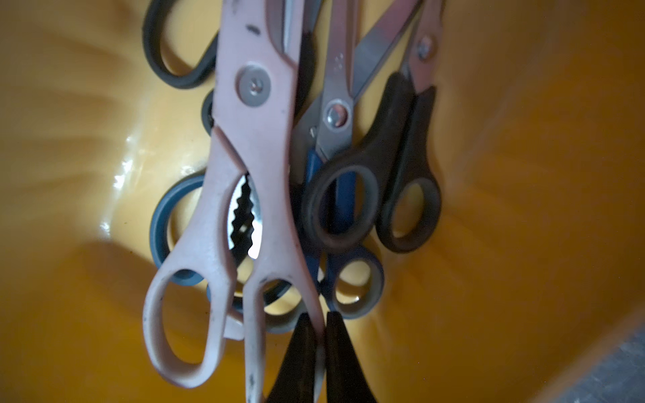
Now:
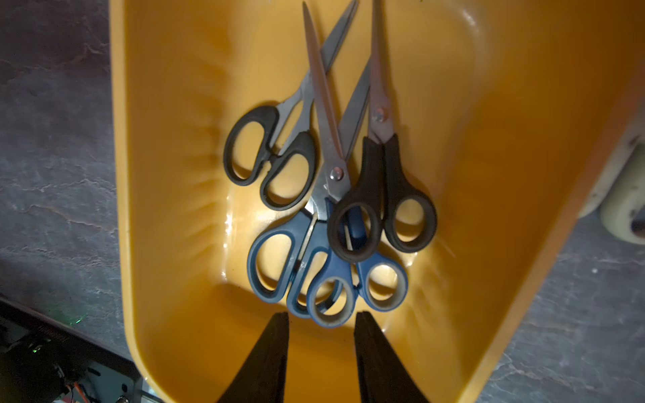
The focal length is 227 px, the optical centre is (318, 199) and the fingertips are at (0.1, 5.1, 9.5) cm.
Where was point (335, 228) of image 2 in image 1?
[319, 196]
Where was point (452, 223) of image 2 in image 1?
[458, 230]
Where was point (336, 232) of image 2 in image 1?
[319, 202]
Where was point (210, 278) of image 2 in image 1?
[77, 228]
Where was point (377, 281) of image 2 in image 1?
[346, 279]
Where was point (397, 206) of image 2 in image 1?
[404, 188]
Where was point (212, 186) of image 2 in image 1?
[113, 67]
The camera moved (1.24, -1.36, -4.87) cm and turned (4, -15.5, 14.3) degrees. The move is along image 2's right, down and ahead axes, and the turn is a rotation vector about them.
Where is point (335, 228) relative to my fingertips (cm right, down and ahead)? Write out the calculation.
Match in image 1: (319, 196)
Lens distortion: small
Corrected for the turn = (319, 196) rotated by (-4, 15.5, -14.3) degrees = (383, 204)
Parallax in x = 383 − 335 = 48 px
Pixels from centre = 383 − 318 = 65 px
Depth = (focal length × move right − pixels from centre × move ahead) ÷ parallax = (227 × 1.24 − 65 × (-4.87)) ÷ 48 = (281.48 − (-316.55)) ÷ 48 = 598.03 ÷ 48 = 12.5 cm
Right of the camera = (x − centre x) × depth ÷ focal length = (335 − 318) × 12.5 ÷ 227 = 0.9 cm
Down from the camera = (y − centre y) × depth ÷ focal length = (228 − 199) × 12.5 ÷ 227 = 1.6 cm
Offset = (right, down, depth) − fingertips = (0.9, 1.6, 12.5) − (0.1, 5.1, 9.5) = (0.8, -3.5, 3.0) cm
Would the fingertips close on that exact spot? no
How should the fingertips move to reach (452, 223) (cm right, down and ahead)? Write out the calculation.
Match in image 1: (458, 230)
Lens distortion: small
Corrected for the turn = (458, 230) rotated by (-4, 15.5, -14.3) degrees = (571, 202)
Parallax in x = 571 − 452 = 119 px
Pixels from centre = 571 − 318 = 253 px
Depth = (focal length × move right − pixels from centre × move ahead) ÷ parallax = (227 × 1.24 − 253 × (-4.87)) ÷ 119 = (281.48 − (-1232.11)) ÷ 119 = 1513.59 ÷ 119 = 12.7 cm
Right of the camera = (x − centre x) × depth ÷ focal length = (452 − 318) × 12.7 ÷ 227 = 7.5 cm
Down from the camera = (y − centre y) × depth ÷ focal length = (223 − 199) × 12.7 ÷ 227 = 1.3 cm
Offset = (right, down, depth) − fingertips = (7.5, 1.3, 12.7) − (0.1, 5.1, 9.5) = (7.4, -3.8, 3.2) cm
Would the fingertips close on that exact spot? no
